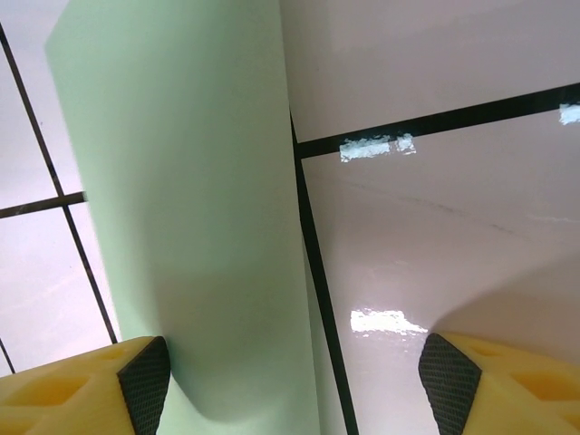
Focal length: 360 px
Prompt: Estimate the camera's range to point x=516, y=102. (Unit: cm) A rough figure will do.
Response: 7 cm

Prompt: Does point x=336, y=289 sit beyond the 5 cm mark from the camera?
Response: Yes

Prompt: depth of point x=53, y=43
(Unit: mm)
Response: 115 mm

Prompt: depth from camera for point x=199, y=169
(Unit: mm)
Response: 100 mm

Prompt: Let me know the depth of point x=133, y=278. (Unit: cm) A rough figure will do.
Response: 13 cm

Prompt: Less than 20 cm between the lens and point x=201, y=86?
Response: Yes

